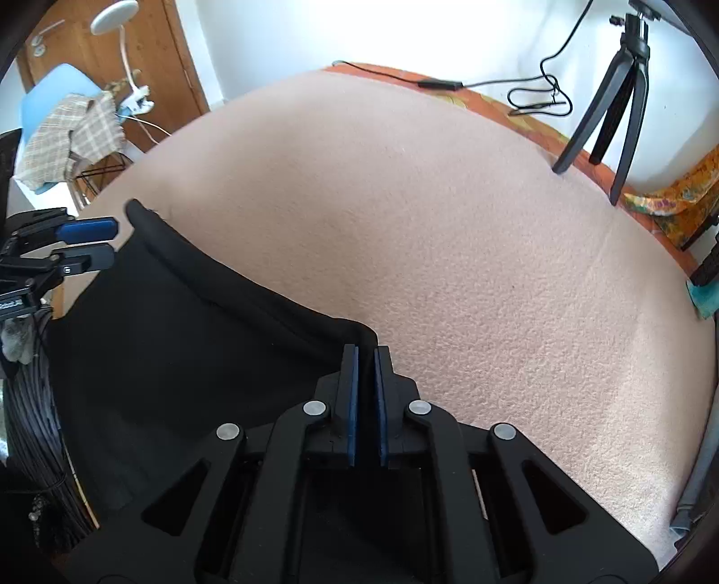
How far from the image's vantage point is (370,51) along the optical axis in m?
0.391

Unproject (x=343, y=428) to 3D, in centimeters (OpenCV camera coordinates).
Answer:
(-0.5, 3.8, 6.6)

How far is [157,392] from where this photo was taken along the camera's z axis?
10.3cm

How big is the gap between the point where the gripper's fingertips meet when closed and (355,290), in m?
0.043

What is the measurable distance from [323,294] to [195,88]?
1.610 meters

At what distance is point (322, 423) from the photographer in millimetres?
69

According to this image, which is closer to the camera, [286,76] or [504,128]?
[504,128]

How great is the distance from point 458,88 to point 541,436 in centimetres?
39.2

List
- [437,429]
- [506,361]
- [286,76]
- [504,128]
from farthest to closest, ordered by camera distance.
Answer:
[286,76]
[504,128]
[506,361]
[437,429]

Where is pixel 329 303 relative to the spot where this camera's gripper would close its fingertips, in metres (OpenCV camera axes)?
(-0.019, -0.027, 0.022)

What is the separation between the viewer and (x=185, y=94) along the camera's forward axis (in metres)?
0.970

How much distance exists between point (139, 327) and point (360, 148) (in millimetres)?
217

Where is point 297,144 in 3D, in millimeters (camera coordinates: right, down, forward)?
(-62, -138, 239)

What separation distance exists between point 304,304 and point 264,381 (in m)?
0.053

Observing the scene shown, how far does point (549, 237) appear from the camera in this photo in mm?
158

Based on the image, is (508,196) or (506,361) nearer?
(506,361)

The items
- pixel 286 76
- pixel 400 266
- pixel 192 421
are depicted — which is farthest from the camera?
pixel 286 76

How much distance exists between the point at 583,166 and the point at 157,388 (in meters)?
0.416

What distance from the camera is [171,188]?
0.779ft

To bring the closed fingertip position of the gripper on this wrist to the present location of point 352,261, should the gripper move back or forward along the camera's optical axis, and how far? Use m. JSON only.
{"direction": "forward", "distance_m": 0.036}

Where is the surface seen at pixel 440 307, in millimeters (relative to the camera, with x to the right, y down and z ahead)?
(42, 11, 144)

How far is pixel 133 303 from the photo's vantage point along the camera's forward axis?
0.133 meters

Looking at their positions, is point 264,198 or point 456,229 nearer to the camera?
point 456,229

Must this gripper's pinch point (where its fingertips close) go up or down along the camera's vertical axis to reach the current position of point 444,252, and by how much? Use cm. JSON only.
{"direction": "up", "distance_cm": 5.7}

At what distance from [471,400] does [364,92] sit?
1.185ft

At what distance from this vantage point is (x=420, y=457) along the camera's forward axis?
6.0 cm

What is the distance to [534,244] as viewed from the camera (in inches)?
6.16
